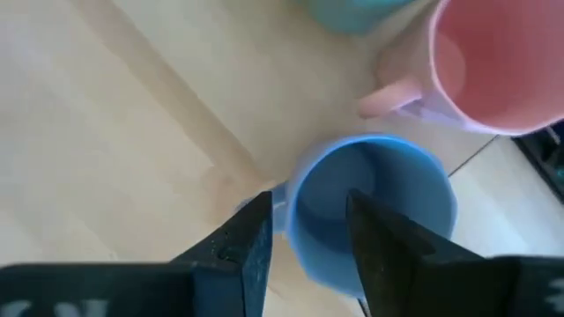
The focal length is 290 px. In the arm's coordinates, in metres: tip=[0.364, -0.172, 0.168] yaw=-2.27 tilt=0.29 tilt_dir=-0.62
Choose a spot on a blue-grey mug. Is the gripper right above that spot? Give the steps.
Blue-grey mug: at (341, 163)
Where the gripper would land: (299, 165)
Error right in the image: about 0.031 m
Error up in the image: about 0.008 m
Image right, in the arm's axes = (cos(yaw), sin(yaw)) = (cos(-2.27), sin(-2.27)) = (-0.644, -0.765)
Image up, in the arm's axes = (-sin(yaw), cos(yaw)) = (0.765, -0.644)
Move = error right * image right + error up * image up = 0.031 * (-0.644, -0.765) + 0.008 * (0.765, -0.644) = (-0.014, -0.029) m
Target = tip + move = (0.364, -0.172) + (-0.014, -0.029) = (0.350, -0.201) m
Length of the move = sqrt((-0.014)^2 + (-0.029)^2) = 0.032 m
Lined up (within 0.02 m)? 0.032 >= 0.02, so no
